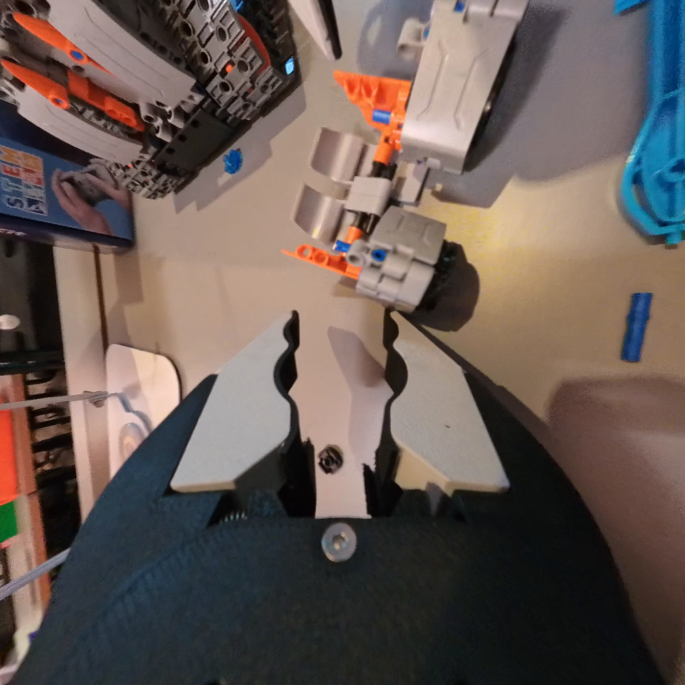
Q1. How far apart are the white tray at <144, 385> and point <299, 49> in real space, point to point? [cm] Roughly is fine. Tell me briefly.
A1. Somewhere around 32 centimeters.

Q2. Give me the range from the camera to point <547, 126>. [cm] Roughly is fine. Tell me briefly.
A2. It's roughly 11 centimeters from the lens.

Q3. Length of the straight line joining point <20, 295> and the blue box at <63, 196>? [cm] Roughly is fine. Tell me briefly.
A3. They're about 120 centimeters apart.

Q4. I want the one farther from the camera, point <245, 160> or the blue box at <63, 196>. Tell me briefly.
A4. Farther: the blue box at <63, 196>

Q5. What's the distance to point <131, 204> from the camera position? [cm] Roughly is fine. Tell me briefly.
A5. Depth: 30 centimeters.

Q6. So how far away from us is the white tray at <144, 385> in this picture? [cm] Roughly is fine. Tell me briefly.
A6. Somewhere near 31 centimeters.

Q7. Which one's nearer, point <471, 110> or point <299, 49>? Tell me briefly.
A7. Point <471, 110>.

